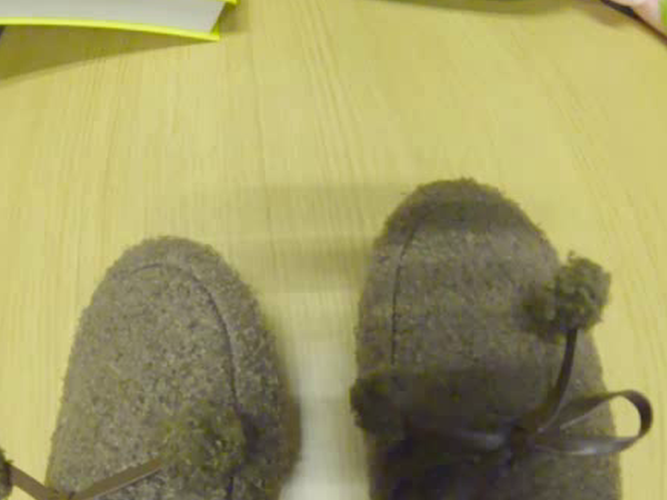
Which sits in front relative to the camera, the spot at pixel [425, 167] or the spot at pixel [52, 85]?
spot at pixel [425, 167]

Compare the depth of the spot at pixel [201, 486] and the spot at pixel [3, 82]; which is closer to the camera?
spot at pixel [201, 486]

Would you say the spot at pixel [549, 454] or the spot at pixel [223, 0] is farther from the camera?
spot at pixel [223, 0]

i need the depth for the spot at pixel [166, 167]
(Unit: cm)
23.4

